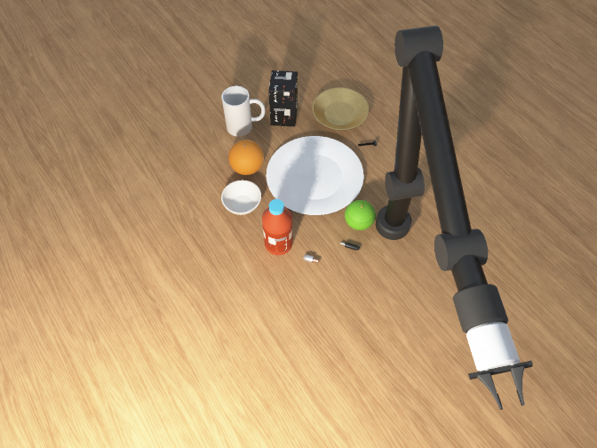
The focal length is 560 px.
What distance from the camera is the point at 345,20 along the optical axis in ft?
5.338

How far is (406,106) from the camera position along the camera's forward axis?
989 millimetres

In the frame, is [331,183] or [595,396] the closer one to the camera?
[595,396]

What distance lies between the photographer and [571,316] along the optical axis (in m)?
1.162

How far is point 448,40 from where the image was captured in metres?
1.581

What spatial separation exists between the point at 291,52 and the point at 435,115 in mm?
772

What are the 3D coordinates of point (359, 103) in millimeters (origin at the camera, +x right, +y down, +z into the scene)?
(156, -310, 1442)

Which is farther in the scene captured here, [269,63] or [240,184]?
[269,63]

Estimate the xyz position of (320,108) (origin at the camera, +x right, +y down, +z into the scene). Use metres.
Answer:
(0.056, -0.299, 1.438)

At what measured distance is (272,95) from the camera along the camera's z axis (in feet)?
4.359

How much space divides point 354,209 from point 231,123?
38.8 centimetres

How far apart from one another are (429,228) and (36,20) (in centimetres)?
129.6

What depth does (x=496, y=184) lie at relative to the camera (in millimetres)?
1330

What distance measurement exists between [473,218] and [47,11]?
4.500ft

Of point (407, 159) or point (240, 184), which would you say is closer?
point (407, 159)

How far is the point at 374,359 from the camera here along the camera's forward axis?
43.82 inches

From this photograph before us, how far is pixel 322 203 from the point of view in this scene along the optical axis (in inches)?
50.84
